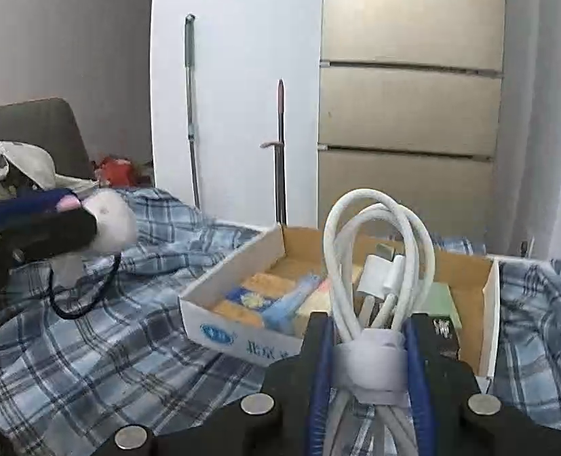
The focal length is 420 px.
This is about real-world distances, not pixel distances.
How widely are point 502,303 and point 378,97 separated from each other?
0.88 meters

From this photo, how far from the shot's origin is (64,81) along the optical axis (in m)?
2.72

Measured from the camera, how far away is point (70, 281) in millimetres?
181

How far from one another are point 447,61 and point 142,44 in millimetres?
3150

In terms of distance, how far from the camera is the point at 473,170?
1.11 m

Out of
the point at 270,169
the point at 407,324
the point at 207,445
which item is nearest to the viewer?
the point at 207,445

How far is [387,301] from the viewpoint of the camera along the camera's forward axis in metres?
0.12

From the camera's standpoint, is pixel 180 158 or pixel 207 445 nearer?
pixel 207 445

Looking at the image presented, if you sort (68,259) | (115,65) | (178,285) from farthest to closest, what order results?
(115,65) → (178,285) → (68,259)

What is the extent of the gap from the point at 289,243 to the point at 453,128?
2.711 ft

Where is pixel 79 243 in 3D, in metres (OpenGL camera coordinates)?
(-0.088, -0.007, -0.166)

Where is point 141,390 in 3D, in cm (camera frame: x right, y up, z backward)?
(-10.6, -11.7, -27.8)

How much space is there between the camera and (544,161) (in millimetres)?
1277

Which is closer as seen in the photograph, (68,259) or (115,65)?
(68,259)

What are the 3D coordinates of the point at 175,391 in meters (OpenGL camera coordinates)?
(-0.080, -0.117, -0.282)

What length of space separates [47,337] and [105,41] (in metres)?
3.35

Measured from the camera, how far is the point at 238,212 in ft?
6.45

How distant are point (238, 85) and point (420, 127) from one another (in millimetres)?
924

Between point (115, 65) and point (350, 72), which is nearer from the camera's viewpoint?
point (350, 72)

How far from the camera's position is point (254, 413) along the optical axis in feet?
0.25

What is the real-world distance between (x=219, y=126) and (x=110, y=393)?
1672 mm

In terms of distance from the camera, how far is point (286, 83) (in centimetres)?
167.6

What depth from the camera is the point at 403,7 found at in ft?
3.29
